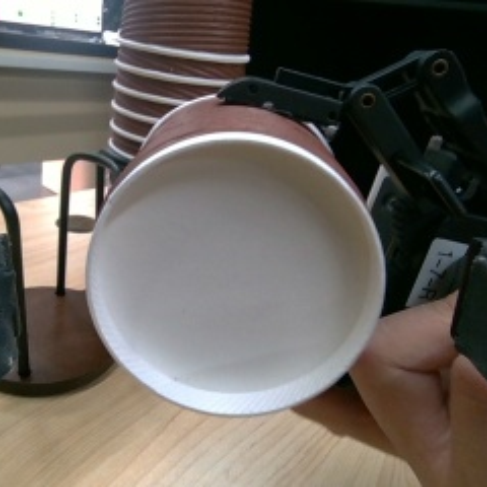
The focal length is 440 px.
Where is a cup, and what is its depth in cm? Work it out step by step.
Location: (234, 256)
Edges: (103, 211), (377, 316)
Size in the image = √((377 − 103)² + (316 − 211)²) = 293 px
Real size ≈ 6.1 cm
Distance = focal length × real size / size in the image = 440 × 6.1 / 293 = 9.2 cm
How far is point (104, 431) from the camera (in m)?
0.253
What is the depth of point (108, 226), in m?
0.092
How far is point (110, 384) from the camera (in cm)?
28.6
